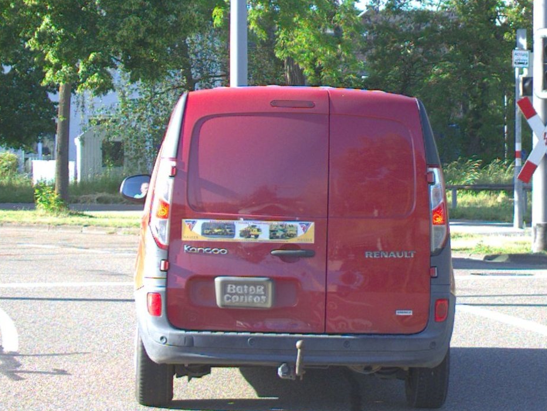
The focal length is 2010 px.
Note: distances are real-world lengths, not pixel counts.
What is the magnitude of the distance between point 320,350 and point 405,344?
0.45 metres

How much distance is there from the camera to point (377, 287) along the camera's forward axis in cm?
1030

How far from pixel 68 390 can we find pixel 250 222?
7.31ft

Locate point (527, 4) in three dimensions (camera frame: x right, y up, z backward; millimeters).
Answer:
(6765, 5305, -53386)

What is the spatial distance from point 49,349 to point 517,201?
97.9 ft

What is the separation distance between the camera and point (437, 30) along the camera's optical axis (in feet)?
180

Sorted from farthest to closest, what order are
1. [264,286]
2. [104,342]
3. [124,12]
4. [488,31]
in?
[488,31], [124,12], [104,342], [264,286]

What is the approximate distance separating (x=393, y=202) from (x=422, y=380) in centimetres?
92

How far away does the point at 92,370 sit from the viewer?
13.1 meters

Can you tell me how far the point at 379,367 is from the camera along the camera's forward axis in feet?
33.6

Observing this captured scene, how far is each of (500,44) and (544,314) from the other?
40.1 metres

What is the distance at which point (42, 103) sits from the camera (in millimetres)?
55466

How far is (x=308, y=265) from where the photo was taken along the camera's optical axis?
10286mm

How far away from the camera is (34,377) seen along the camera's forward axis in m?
12.6

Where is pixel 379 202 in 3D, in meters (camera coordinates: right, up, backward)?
(0.54, 0.02, -10.29)

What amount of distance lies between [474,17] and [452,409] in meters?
49.2

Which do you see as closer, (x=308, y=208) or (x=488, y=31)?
(x=308, y=208)

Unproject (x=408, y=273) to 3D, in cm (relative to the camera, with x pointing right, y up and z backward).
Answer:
(70, -35, -1032)

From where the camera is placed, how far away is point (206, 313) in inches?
397

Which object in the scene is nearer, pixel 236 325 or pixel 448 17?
pixel 236 325

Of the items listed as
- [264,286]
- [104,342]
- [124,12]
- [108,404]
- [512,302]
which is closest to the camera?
[264,286]

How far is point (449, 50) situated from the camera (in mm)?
54909

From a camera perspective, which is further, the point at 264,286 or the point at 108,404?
the point at 108,404
